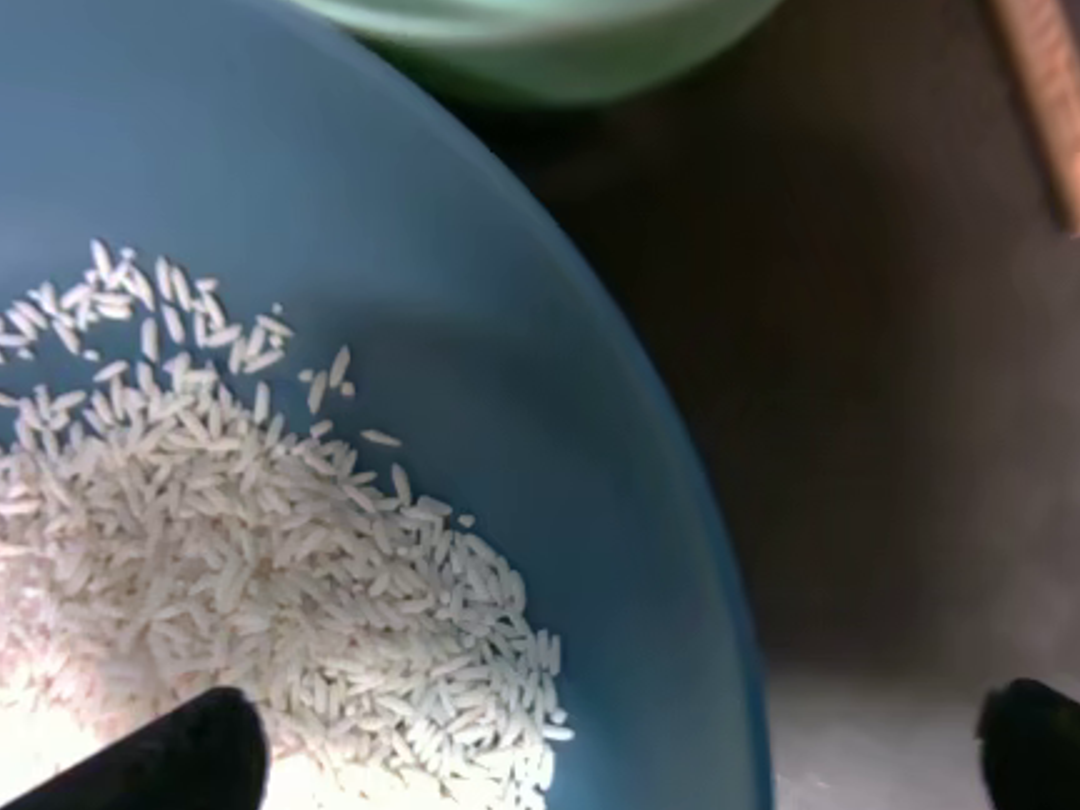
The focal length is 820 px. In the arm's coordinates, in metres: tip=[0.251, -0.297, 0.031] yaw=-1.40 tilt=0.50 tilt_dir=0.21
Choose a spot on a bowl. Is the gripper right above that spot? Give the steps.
Bowl: pixel (173, 121)
Spot straight below the gripper: (611, 697)
Error right in the image ~ -0.060 m
Error up in the image ~ 0.077 m
Image right, in the arm's axes = (cos(yaw), sin(yaw)) = (cos(-1.40), sin(-1.40)) = (0.170, -0.985)
Image up, in the arm's axes = (-sin(yaw), cos(yaw)) = (0.985, 0.170)
Move = error right * image right + error up * image up = -0.060 * (0.170, -0.985) + 0.077 * (0.985, 0.170) = (0.066, 0.072) m
New position = tip + move = (0.251, -0.297) + (0.066, 0.072) = (0.317, -0.225) m
Length of the move = sqrt(0.066**2 + 0.072**2) = 0.098 m
Lined up (within 0.02 m)? 0.098 >= 0.02, so no
